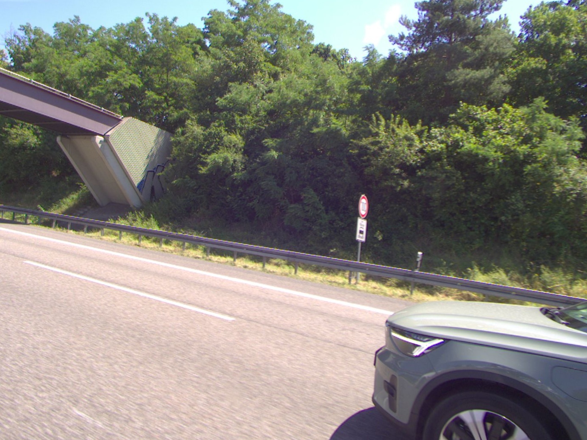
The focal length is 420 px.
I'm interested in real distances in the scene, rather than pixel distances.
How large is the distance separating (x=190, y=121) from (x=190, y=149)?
2805 millimetres

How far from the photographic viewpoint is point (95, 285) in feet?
25.6

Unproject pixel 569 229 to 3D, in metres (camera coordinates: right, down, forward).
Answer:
(9.98, 0.32, 15.94)

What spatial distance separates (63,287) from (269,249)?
1104 cm

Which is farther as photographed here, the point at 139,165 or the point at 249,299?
the point at 139,165

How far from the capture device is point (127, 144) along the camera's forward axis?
24.2 m

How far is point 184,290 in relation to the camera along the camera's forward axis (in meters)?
8.69

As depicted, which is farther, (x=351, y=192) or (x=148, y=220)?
(x=148, y=220)

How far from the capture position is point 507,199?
57.3ft

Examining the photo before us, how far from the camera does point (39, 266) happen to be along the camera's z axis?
914 cm

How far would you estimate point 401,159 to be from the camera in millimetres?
20822

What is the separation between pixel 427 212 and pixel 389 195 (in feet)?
6.07

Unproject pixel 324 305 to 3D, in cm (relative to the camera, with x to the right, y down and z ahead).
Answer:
(66, 181, 926)

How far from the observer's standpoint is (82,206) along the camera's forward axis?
27290 millimetres

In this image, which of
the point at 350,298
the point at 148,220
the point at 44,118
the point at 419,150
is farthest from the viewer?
the point at 148,220

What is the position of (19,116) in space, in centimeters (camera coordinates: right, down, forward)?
(-1433, -522, 2116)

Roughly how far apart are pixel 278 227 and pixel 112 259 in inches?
379

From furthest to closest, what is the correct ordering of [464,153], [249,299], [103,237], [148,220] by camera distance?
[148,220]
[103,237]
[464,153]
[249,299]

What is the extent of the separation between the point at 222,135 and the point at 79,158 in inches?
386

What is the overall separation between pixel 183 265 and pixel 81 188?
21.7m

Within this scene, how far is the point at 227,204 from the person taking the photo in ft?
71.2

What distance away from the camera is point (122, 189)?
24619 mm
